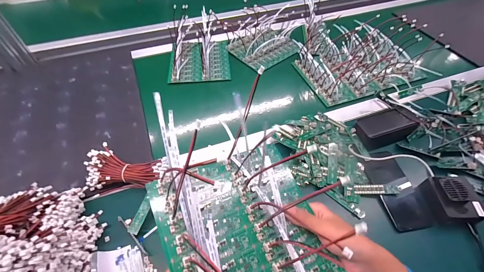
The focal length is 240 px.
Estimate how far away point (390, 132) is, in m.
0.50
